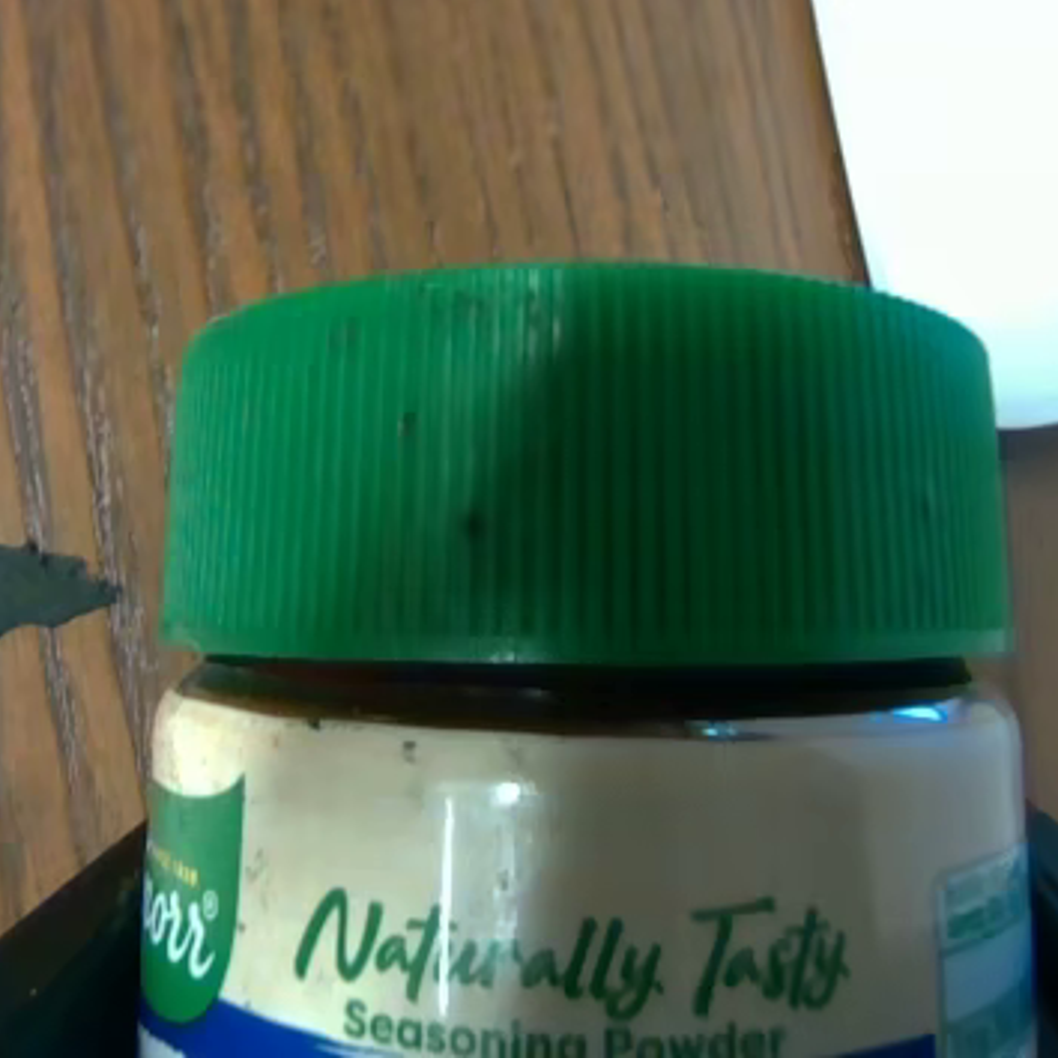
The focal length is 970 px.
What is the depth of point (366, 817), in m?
0.054
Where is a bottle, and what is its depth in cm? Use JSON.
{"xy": [587, 784], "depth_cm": 5.2}
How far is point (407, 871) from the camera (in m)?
0.053
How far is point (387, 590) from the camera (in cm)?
5.7
